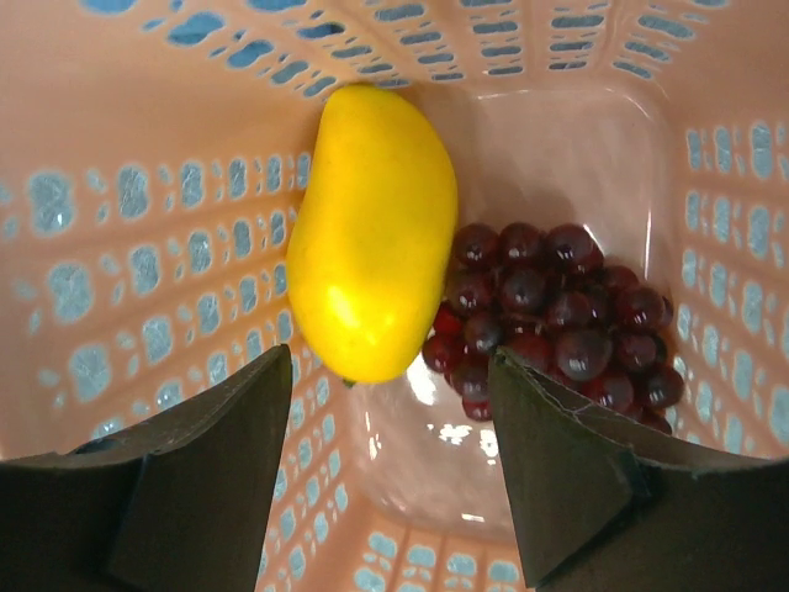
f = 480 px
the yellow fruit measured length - 11.0cm
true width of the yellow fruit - 6.0cm
